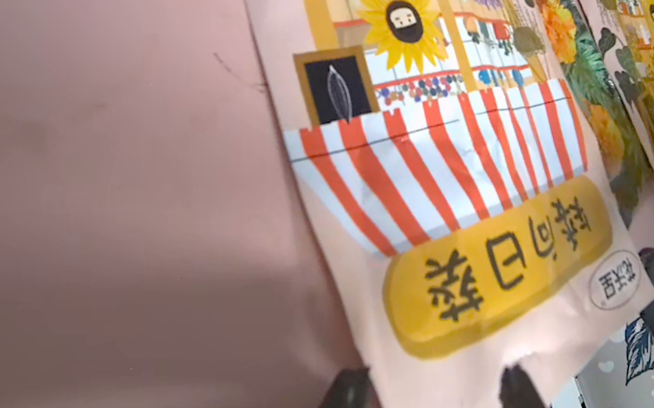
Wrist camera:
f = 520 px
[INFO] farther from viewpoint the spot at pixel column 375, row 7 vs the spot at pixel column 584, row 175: spot at pixel column 584, row 175
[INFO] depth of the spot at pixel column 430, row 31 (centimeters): 13.4
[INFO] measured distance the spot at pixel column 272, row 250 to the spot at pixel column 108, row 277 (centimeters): 2.7
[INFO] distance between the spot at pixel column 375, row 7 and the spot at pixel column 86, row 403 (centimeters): 9.1
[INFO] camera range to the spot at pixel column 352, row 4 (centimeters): 12.4
